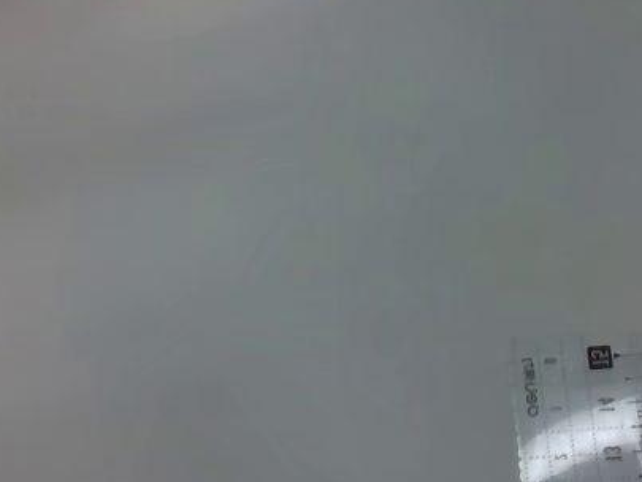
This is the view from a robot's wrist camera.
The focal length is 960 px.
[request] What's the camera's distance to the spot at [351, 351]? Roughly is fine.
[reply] About 9 in.
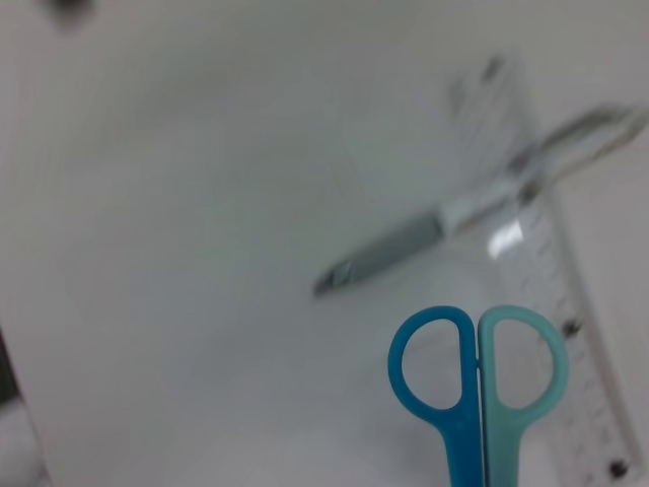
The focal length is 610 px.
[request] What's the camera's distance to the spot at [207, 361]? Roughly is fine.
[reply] About 9 in.
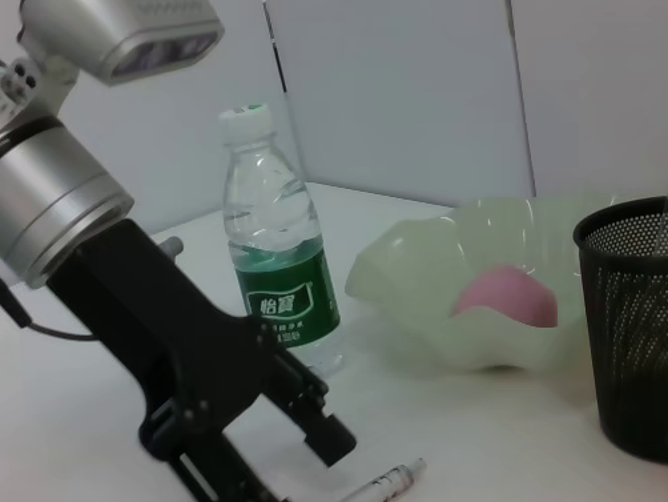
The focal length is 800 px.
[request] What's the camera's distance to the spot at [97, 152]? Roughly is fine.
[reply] About 36 in.
